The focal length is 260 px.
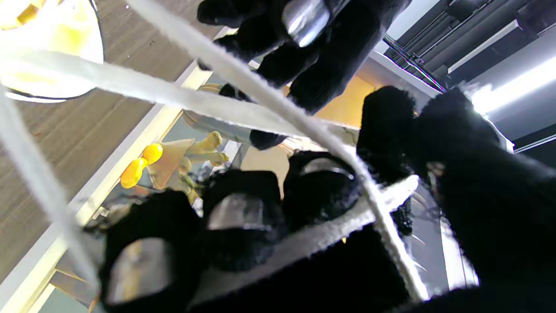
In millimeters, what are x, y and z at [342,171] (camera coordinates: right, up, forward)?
(19, -4, 76)

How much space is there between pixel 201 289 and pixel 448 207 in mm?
61

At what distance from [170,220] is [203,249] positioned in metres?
0.013

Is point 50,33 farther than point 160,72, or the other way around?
point 160,72

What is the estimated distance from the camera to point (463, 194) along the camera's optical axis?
0.058 metres

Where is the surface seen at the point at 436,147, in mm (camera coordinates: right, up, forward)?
(39, 2, 65)

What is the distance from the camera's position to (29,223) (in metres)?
0.287

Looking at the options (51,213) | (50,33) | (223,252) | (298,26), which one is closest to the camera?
(223,252)

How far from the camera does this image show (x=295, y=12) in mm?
95

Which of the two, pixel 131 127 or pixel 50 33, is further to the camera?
pixel 131 127

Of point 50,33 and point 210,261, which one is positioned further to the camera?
point 50,33

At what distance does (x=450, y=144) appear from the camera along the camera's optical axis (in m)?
0.063

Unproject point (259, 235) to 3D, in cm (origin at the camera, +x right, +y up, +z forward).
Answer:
(-0.4, -1.8, 6.1)

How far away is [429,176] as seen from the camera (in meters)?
0.066

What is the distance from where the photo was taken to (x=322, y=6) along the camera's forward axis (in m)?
0.099

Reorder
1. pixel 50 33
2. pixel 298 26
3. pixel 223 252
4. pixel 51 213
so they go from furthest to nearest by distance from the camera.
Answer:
pixel 51 213, pixel 50 33, pixel 298 26, pixel 223 252

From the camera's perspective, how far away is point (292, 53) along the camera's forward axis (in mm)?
144

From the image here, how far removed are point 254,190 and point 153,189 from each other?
1.332ft

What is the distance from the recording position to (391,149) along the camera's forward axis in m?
0.077

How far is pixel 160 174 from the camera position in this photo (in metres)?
0.440

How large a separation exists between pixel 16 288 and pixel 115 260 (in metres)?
0.379

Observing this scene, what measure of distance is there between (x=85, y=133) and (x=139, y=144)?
5.25 inches
